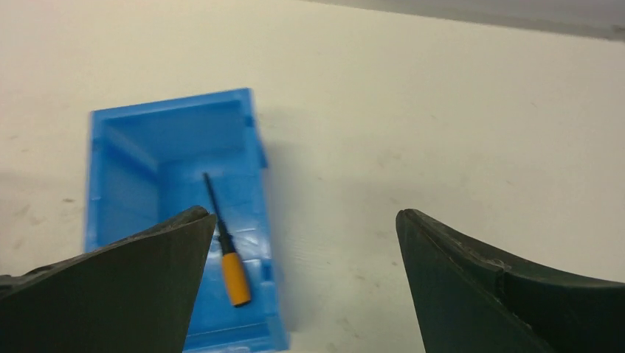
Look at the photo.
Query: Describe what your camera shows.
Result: A blue, open-topped bin sits on a pale, slightly marked surface, with a screwdriver-like tool with an orange and black handle lying inside it. Two dark gripper fingers reach in from the lower edges of the view, and the surface to the right of the bin is clear.
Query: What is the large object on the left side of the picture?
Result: A blue open-topped bin.
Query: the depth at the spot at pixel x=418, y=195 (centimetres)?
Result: About 38.8 centimetres.
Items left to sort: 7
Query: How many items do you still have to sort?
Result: I still have 7 items to sort.
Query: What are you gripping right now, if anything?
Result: Nothing, the gripper is open.
